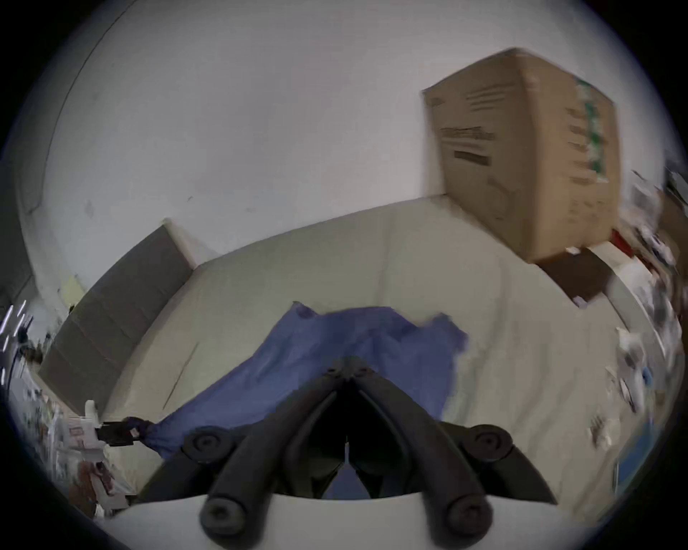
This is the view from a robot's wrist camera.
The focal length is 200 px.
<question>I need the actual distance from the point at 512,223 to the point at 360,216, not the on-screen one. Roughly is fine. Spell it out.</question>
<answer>Five hundred ninety-two millimetres.</answer>
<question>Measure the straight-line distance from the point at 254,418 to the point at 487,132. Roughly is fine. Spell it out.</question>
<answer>Eight hundred nineteen millimetres.</answer>
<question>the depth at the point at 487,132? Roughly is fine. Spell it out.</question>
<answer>Three hundred fifty-seven millimetres.</answer>
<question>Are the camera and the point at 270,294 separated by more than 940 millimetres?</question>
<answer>No.</answer>
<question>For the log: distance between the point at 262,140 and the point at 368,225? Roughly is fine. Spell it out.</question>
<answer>Six hundred eight millimetres.</answer>
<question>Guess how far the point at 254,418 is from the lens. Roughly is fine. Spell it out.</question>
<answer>Two hundred sixty-nine millimetres.</answer>
